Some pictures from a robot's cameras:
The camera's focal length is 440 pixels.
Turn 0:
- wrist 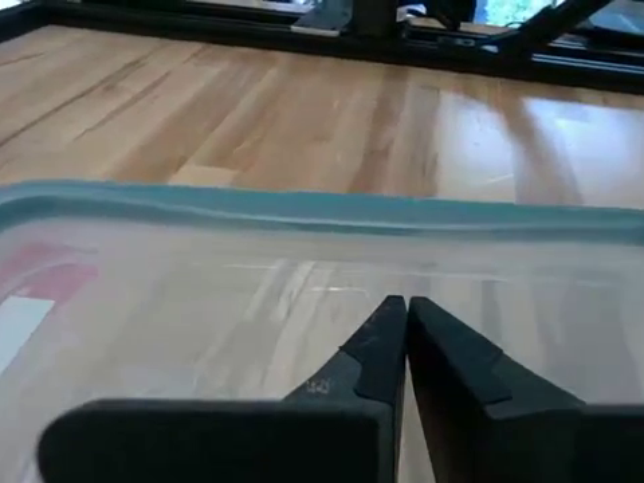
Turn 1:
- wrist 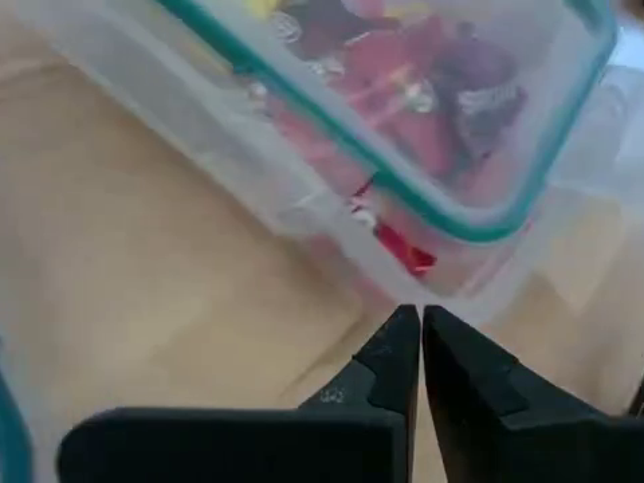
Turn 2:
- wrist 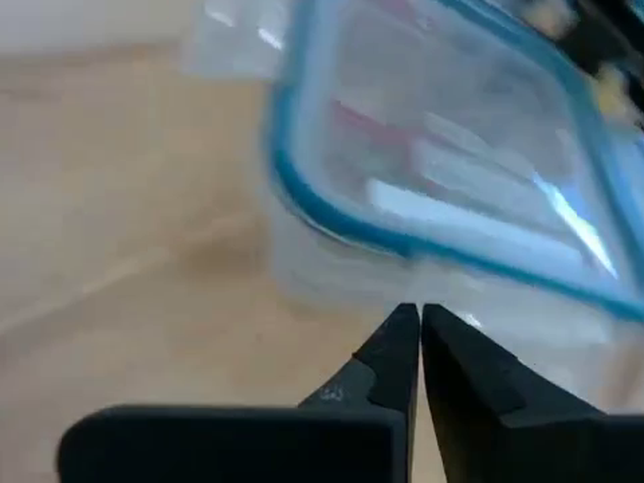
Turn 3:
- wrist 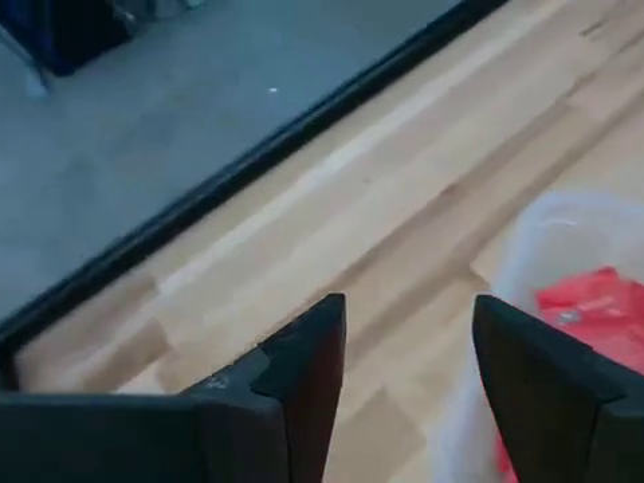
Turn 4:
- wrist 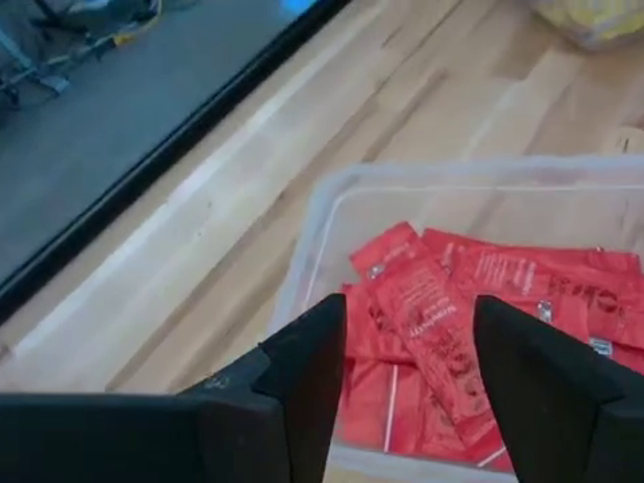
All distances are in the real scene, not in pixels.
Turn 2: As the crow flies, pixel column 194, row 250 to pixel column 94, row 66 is 9.9 cm.
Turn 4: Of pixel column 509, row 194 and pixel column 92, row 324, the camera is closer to pixel column 509, row 194.
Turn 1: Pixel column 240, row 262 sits 18.9 cm from the camera.
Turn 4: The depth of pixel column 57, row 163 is 223.7 cm.
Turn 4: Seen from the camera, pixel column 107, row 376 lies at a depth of 34.4 cm.
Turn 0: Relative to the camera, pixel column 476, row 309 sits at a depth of 18.1 cm.
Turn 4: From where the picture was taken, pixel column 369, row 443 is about 23.9 cm away.
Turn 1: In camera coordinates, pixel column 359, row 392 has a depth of 6.2 cm.
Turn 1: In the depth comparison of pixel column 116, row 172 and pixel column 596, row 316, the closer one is pixel column 116, row 172.
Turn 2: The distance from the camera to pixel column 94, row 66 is 20.8 cm.
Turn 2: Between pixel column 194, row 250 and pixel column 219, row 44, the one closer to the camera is pixel column 194, row 250.
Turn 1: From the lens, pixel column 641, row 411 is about 21.8 cm away.
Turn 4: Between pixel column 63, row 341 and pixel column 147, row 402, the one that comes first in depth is pixel column 147, row 402.
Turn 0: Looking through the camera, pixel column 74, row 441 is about 4.0 cm away.
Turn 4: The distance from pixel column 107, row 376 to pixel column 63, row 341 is 6.5 cm.
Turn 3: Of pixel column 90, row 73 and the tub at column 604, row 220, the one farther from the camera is pixel column 90, row 73.
